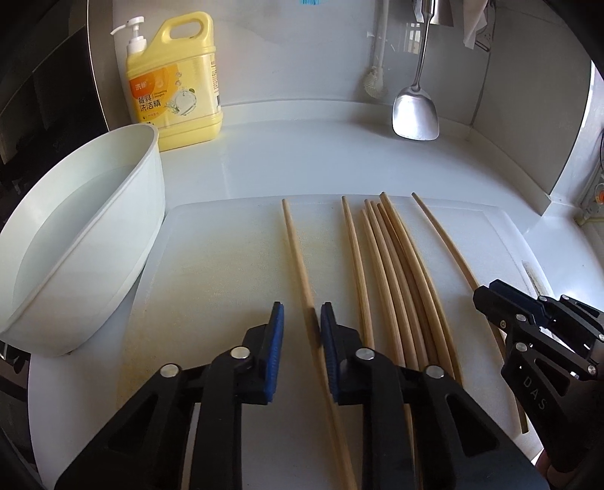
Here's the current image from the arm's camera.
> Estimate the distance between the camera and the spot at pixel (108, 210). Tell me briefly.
9.8 centimetres or so.
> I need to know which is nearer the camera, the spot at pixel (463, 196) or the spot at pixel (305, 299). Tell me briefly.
Looks like the spot at pixel (305, 299).
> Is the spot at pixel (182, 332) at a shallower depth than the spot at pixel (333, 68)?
Yes
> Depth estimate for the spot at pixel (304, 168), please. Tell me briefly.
Looks like 25.3 centimetres.
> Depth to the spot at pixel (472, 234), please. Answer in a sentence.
That's 18.2 centimetres.
